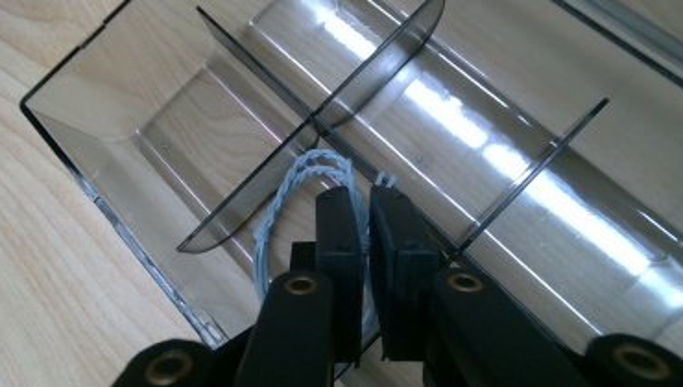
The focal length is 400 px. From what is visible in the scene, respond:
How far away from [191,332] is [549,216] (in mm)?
131

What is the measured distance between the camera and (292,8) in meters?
0.16

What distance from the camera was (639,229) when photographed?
13.2 centimetres

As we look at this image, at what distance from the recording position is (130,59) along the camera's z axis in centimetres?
13.4

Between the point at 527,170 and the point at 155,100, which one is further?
the point at 155,100

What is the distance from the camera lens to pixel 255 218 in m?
0.15

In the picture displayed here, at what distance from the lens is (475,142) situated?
0.14 metres

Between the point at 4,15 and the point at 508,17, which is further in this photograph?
the point at 4,15

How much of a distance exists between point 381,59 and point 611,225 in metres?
0.09

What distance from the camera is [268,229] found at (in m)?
0.14

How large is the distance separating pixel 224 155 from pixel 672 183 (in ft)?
0.51

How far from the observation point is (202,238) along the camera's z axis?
5.15 inches

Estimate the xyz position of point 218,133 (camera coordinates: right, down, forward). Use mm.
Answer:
(-48, -23, 155)

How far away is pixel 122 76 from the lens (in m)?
0.14

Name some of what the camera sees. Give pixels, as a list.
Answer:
- clear organizer tray (104, 137)

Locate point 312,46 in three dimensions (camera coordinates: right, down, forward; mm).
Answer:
(-11, -57, 156)

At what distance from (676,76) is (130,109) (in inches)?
7.74

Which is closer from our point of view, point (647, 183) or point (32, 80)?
point (647, 183)
